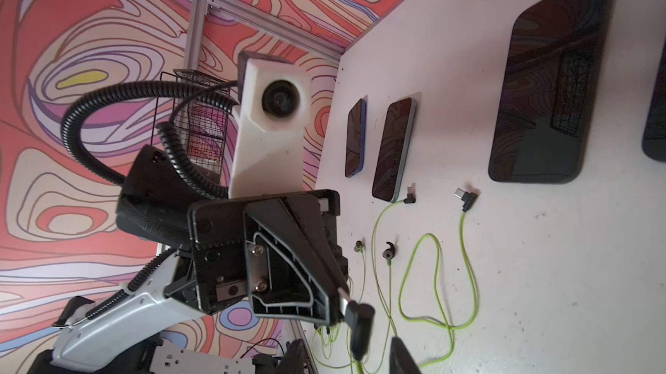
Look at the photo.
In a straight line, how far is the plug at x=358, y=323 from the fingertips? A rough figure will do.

0.01 meters from the fingertips.

